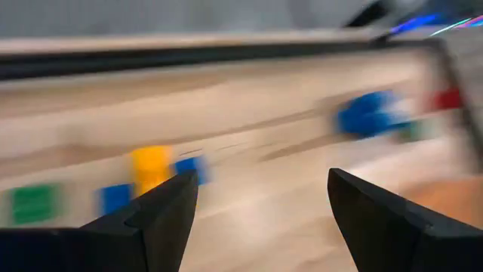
left or right the yellow block at (152,157) = left
left or right the small green block at (34,199) = left
left or right the blue block at (116,193) = left
